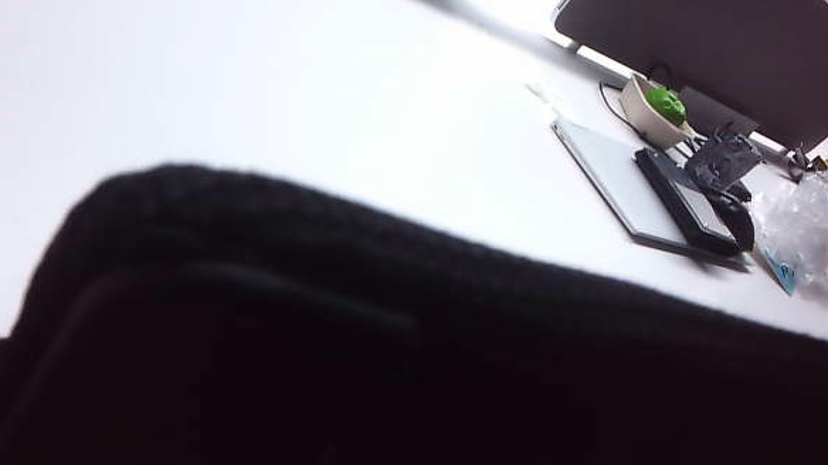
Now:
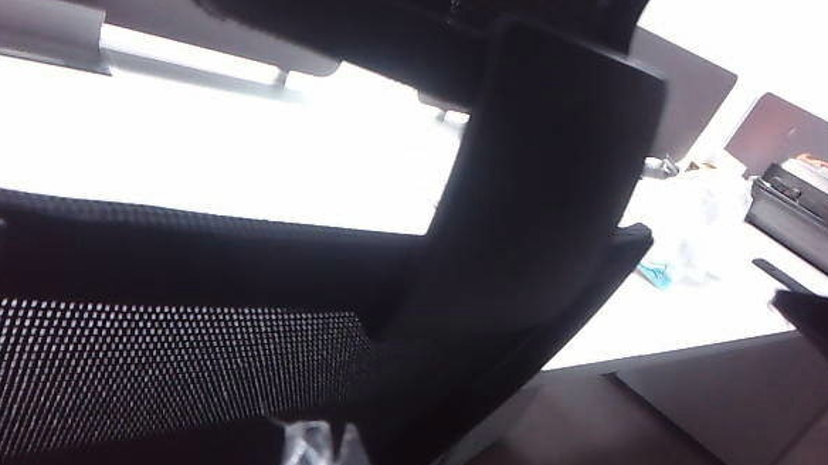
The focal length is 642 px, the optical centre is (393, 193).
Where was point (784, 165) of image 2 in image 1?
out of view
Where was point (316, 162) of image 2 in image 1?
[451, 70]
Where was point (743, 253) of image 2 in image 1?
out of view
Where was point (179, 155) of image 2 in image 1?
[317, 30]
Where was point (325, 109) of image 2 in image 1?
[461, 16]
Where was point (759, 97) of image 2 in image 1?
out of view
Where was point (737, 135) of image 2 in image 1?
out of view
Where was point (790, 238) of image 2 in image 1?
out of view
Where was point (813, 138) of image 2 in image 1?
out of view
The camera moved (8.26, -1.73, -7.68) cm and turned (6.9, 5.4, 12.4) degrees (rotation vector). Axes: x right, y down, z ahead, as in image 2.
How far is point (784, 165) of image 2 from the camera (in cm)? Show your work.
In image 1: out of view, so can't triangulate
Depth: about 201.3 cm
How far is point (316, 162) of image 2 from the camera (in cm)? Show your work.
In image 1: (451, 70)
Lens distortion: small
Without the rotation = (451, 70) rotated by (-6.9, -5.4, -12.4) degrees = (371, 145)
Disparity in x = 371 - 316 = 55 px
Pixels from centre = 371 - 393 = -22 px
Depth = (focal length * move right - pixels from centre * move ahead) / disparity = (642 * 8.26 - (-22) * (-7.68)) / 55 = (5302.92 - 168.96) / 55 = 5133.96 / 55 = 93.3 cm
